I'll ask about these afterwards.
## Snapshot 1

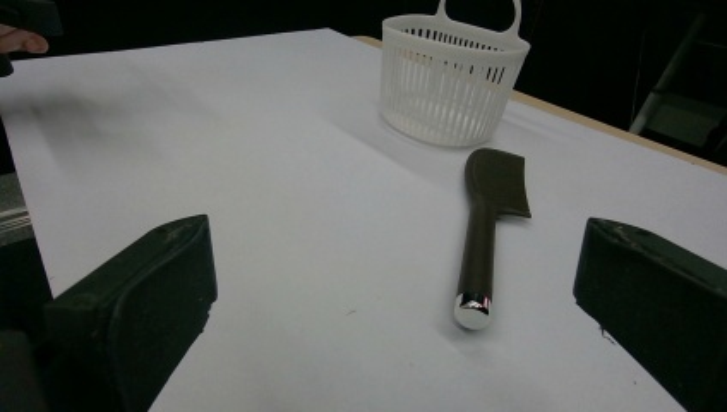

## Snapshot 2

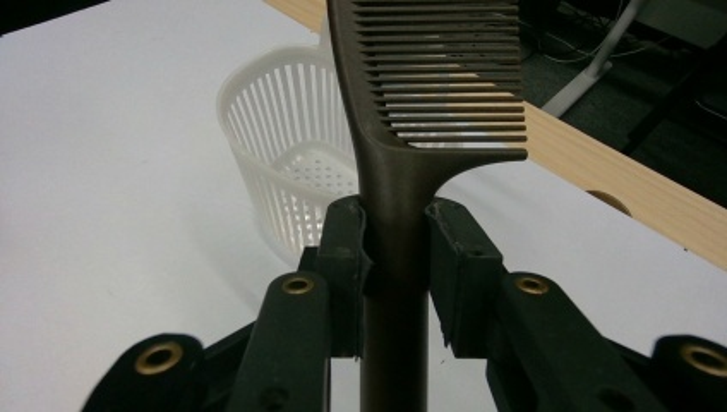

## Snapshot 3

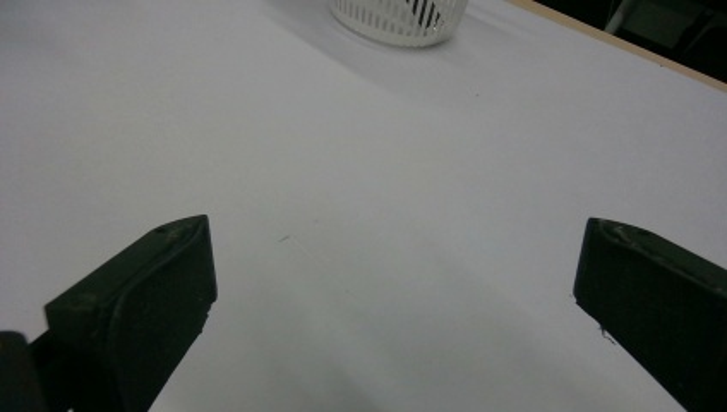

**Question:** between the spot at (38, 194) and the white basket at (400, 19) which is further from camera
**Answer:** the white basket at (400, 19)

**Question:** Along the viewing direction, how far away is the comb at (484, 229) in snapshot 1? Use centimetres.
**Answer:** approximately 24.3 cm

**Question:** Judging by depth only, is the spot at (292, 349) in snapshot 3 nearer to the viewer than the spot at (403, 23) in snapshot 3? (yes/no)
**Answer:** yes

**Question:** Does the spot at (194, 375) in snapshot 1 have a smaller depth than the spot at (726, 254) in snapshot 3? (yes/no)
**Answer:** yes

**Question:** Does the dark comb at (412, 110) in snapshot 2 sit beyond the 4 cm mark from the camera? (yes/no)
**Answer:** yes

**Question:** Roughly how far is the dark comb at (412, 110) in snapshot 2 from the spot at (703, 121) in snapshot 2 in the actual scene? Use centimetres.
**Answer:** approximately 100.2 cm

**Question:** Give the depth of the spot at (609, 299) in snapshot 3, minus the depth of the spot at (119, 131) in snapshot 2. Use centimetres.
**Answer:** -23.6 cm

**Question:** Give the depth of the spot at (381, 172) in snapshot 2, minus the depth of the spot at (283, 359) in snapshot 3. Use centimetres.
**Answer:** -6.9 cm

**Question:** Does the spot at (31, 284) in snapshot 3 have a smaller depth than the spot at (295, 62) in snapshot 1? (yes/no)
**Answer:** yes

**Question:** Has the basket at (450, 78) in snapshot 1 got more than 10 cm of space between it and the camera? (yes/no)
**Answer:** yes

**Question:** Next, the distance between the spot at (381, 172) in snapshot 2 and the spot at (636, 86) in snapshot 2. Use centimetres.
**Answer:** approximately 173.5 cm

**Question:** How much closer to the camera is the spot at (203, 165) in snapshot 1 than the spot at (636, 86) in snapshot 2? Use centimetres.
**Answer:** 109.4 cm

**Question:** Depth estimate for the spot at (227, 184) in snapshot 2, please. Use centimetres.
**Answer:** approximately 28.8 cm

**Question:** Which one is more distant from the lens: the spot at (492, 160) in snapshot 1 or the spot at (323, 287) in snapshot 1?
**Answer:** the spot at (492, 160) in snapshot 1

